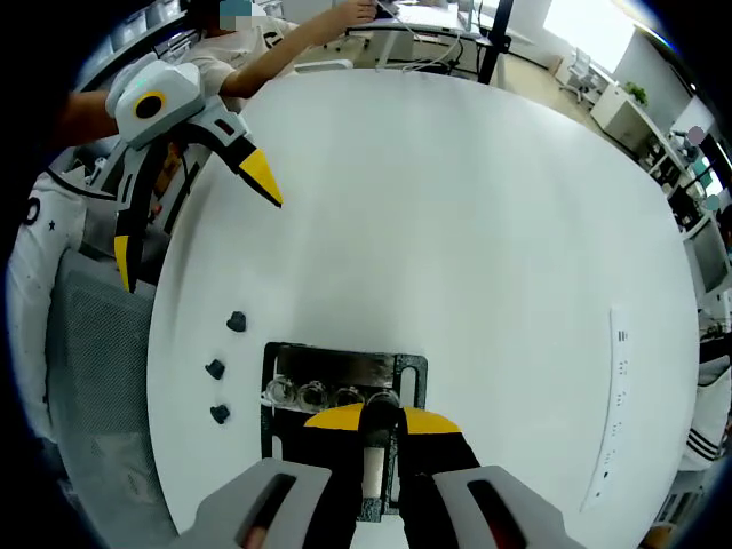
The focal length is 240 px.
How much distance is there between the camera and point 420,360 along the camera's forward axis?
19.2 cm

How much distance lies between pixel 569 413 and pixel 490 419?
0.107m

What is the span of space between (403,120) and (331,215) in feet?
0.617

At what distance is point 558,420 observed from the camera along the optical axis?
17.5cm

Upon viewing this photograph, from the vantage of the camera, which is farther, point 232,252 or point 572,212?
point 572,212

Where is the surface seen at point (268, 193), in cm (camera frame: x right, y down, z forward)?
(-7.9, -7.0, 15.2)

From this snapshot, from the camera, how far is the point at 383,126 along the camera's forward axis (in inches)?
10.75

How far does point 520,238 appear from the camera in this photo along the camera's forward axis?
0.747 ft

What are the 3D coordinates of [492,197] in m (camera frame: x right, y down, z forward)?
(0.132, -0.107, 0.242)

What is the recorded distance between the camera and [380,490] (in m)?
0.142

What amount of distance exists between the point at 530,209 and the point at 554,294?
106mm

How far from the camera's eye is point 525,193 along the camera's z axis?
0.807 feet

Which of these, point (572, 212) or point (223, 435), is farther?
point (572, 212)

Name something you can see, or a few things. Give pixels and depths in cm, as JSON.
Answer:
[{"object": "dark stopper", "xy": [380, 413], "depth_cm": 12.7}]

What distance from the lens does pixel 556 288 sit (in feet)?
0.698

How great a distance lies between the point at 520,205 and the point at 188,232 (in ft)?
1.346

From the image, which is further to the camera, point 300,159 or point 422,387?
point 300,159

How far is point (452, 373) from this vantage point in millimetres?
192
